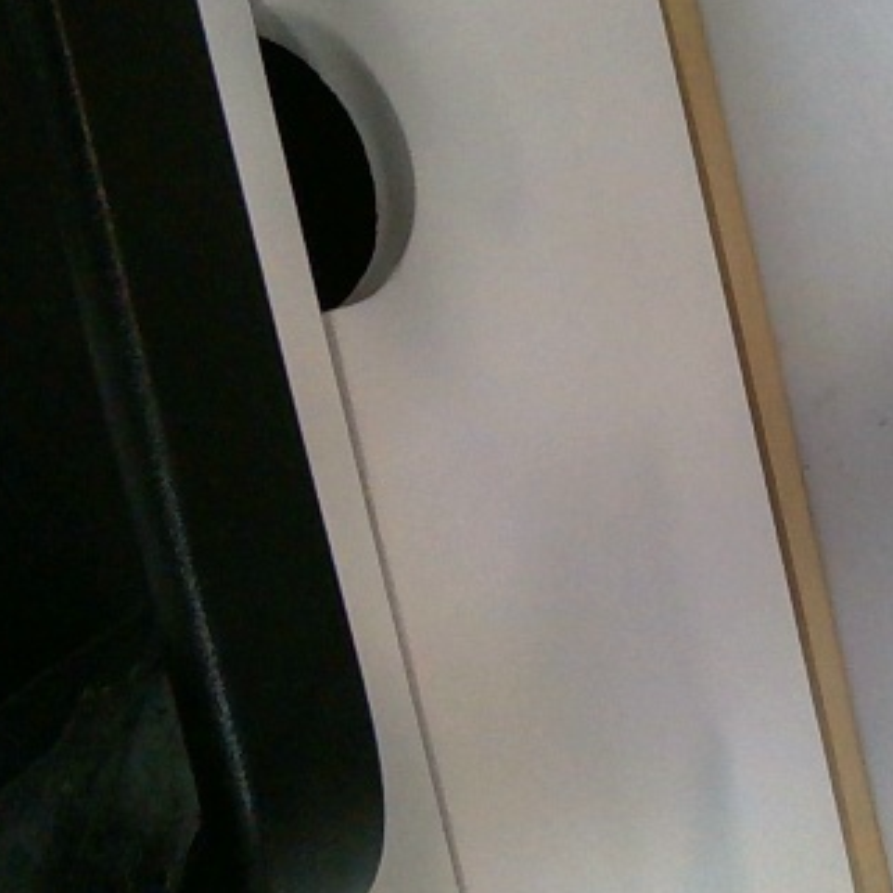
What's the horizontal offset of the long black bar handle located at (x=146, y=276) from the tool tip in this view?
Laterally, the long black bar handle located at (x=146, y=276) lies away from the gripper tips by 41 mm left.
